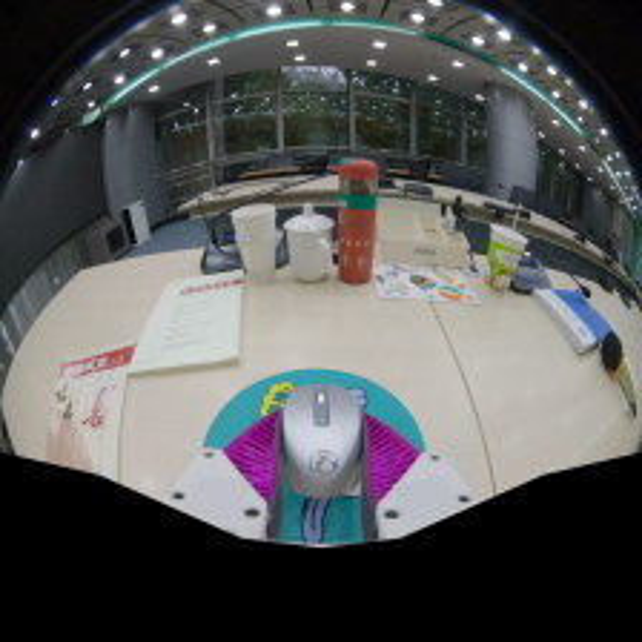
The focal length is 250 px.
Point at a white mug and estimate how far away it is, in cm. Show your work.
Location: (308, 247)
Edges: (308, 204), (308, 282)
Size in the image = 282 - 204 = 78 px
True size: about 14.1 cm
Distance from the camera = focal length * true size / size in the image = 250 * 14.1 / 78 = 45.2 cm
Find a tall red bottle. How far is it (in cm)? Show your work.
Location: (356, 224)
Edges: (339, 220), (374, 220)
Size in the image = 374 - 339 = 35 px
True size: about 5.7 cm
Distance from the camera = focal length * true size / size in the image = 250 * 5.7 / 35 = 40.7 cm
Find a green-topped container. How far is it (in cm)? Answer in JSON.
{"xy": [505, 259], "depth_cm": 37.9}
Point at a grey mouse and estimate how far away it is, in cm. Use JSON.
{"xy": [319, 439], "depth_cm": 13.0}
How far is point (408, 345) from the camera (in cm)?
33.2
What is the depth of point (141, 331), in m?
0.363
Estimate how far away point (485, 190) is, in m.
3.040
